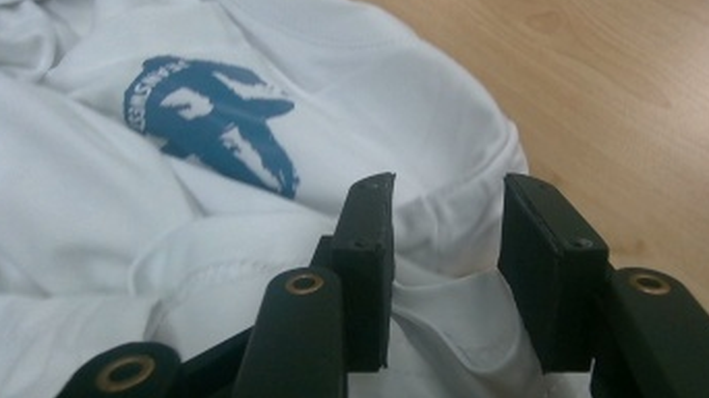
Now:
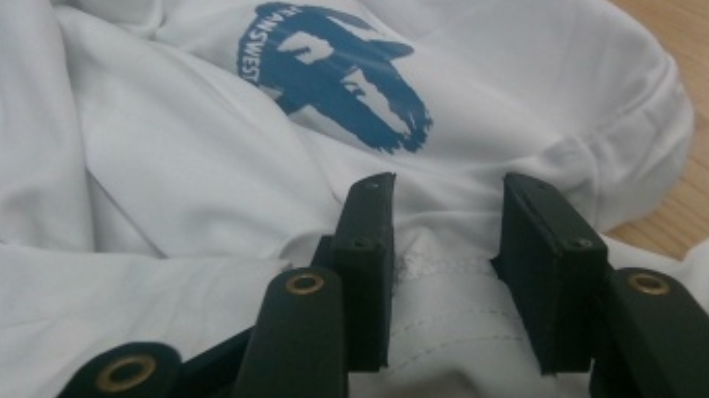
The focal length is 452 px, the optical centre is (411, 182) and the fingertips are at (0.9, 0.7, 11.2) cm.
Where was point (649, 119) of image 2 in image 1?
[484, 187]
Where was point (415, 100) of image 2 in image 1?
[285, 159]
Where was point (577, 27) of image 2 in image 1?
[440, 96]
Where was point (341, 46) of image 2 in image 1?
[221, 103]
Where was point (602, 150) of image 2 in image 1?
[442, 213]
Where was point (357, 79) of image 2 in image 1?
[234, 136]
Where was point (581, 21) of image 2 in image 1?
[444, 91]
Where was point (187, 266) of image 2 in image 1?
[65, 305]
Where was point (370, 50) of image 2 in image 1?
[248, 108]
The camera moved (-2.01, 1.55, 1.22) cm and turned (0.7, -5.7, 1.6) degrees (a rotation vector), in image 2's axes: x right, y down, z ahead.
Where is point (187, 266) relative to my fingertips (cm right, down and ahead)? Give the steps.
In image 1: (65, 305)
Lens distortion: small
Corrected for the turn = (65, 305) rotated by (-0.7, 5.7, -1.6) degrees = (134, 311)
Disparity in x = 134 − 187 = -53 px
Pixels from centre = 134 − 411 = -277 px
Depth = (focal length × move right − pixels from centre × move ahead) / disparity = (452 × (-2.01) − (-277) × 1.22) / (-53) = (-908.52 − (-337.94)) / (-53) = -570.58 / (-53) = 10.8 cm
Right of the camera = (x − centre x) × depth / focal length = (187 − 411) × 10.8 / 452 = -5.4 cm
Down from the camera = (y − centre y) × depth / focal length = (266 − 182) × 10.8 / 452 = 2.0 cm
Offset = (right, down, depth) − fingertips = (-5.4, 2.0, 10.8) − (0.9, 0.7, 11.2) = (-6.3, 1.3, -0.4) cm
Would closing now pinch that exact spot? no
